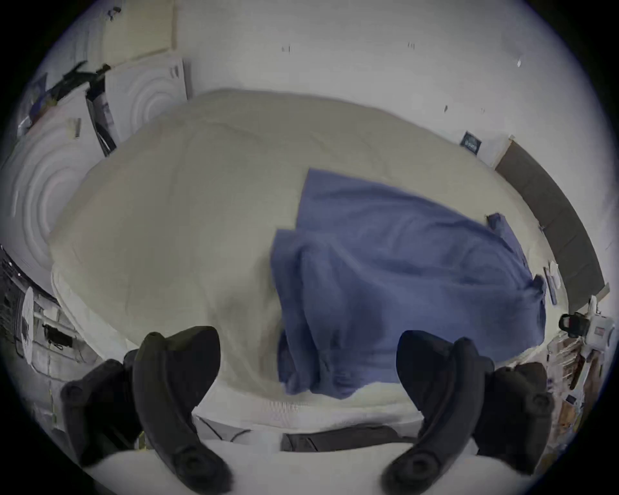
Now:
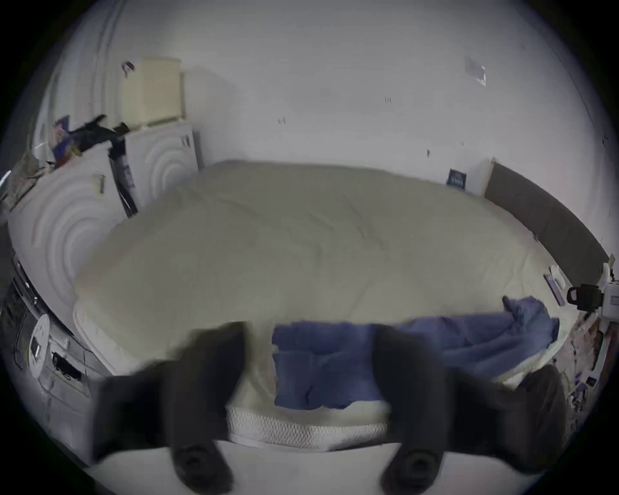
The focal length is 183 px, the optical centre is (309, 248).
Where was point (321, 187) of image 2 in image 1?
[326, 115]
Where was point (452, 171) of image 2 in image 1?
[467, 134]
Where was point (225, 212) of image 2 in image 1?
[209, 134]
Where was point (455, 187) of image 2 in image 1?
[468, 150]
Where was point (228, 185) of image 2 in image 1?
[217, 110]
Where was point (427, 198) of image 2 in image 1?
[441, 151]
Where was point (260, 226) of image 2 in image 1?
[250, 146]
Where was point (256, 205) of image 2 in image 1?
[247, 126]
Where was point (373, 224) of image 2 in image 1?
[386, 159]
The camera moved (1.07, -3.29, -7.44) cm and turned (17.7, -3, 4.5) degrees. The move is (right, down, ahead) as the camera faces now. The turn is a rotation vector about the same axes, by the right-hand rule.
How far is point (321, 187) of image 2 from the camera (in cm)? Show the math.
Same point in image 1: (326, 115)
Lens distortion: too large to triangulate
Depth by eye ≈ 68.5 cm
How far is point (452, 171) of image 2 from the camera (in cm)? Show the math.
Same point in image 1: (467, 134)
Lens distortion: too large to triangulate
Depth by eye ≈ 97.9 cm
